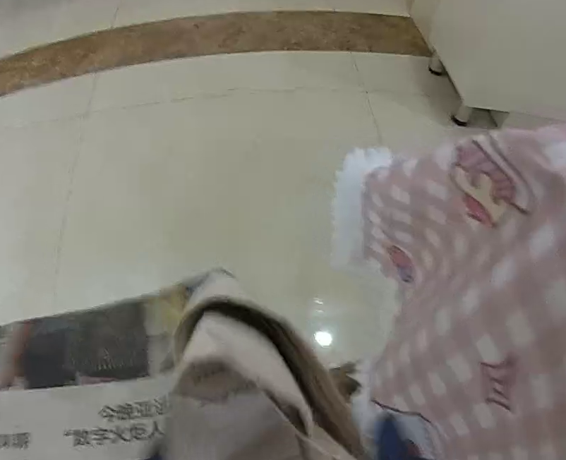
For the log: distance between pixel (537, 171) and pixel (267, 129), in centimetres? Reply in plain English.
The straight-line distance between pixel (537, 171) and pixel (267, 129) is 98.1 cm.

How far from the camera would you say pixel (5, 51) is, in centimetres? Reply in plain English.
The distance between the lens and pixel (5, 51) is 131.6 cm.

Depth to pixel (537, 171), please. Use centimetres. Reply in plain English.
From the viewpoint of this photo, pixel (537, 171) is 13.7 cm away.

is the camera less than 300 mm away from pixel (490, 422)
Yes

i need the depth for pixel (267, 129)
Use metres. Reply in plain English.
Seen from the camera, pixel (267, 129) lies at a depth of 1.081 m.

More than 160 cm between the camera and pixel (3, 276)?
No

